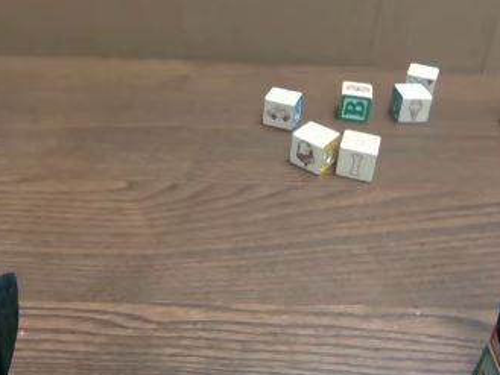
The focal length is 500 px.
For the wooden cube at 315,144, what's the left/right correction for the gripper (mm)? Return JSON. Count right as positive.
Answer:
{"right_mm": 64}
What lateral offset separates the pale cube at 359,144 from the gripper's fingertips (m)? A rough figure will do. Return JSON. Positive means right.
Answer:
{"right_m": 0.10}
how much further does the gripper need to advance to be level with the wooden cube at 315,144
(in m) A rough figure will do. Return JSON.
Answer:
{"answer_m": 0.28}
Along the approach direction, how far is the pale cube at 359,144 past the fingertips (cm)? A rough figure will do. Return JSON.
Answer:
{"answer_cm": 29}
